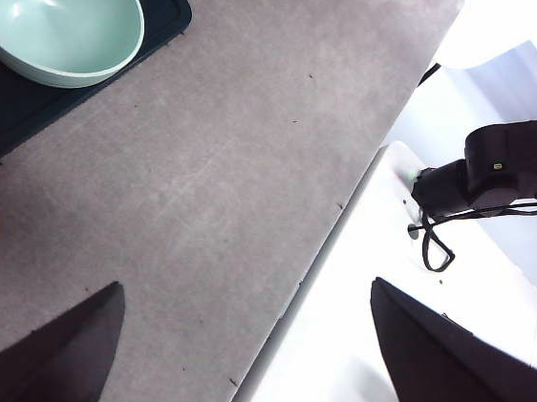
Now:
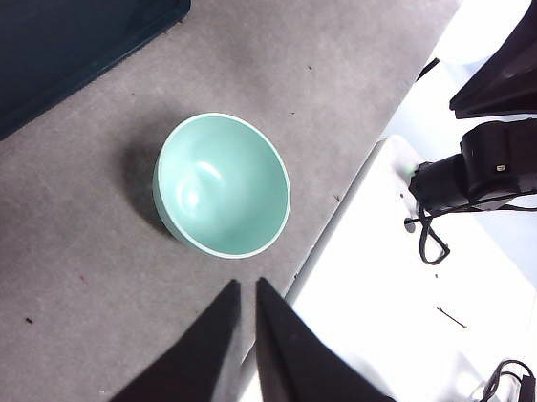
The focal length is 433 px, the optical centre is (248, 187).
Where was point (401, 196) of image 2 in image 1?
[404, 202]
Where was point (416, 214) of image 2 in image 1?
[419, 221]
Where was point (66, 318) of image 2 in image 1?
hidden
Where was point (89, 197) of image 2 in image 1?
[93, 208]
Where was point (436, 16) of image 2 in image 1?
[435, 22]
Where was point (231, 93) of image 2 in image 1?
[233, 102]
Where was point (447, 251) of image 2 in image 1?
[452, 256]
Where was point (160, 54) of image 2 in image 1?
[161, 66]
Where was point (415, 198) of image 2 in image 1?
[417, 204]
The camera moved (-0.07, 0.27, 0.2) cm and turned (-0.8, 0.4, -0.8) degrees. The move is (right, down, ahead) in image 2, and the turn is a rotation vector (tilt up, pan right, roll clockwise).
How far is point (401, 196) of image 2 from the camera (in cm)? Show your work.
Match in image 1: (404, 202)
Lens distortion: small
Without the rotation = (404, 202) rotated by (0.8, -0.4, 0.8) degrees = (400, 198)
Parallax in y = 198 - 196 = 2 px, too small to triangulate
Depth by eye ≈ 53.5 cm
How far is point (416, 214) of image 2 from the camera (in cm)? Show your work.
Match in image 1: (419, 221)
Lens distortion: small
Without the rotation = (419, 221) rotated by (0.8, -0.4, 0.8) degrees = (415, 217)
Parallax in y = 217 - 214 = 3 px, too small to triangulate
Depth by eye ≈ 53.7 cm
